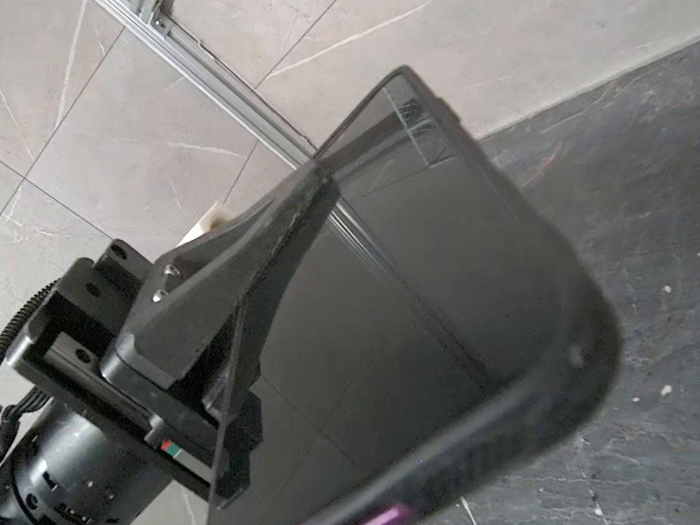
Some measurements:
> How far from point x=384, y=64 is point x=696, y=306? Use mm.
approximately 442 millimetres
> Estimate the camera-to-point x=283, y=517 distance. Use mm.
approximately 74 millimetres
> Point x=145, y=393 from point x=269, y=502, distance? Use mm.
approximately 85 millimetres
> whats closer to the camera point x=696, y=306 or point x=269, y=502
point x=269, y=502
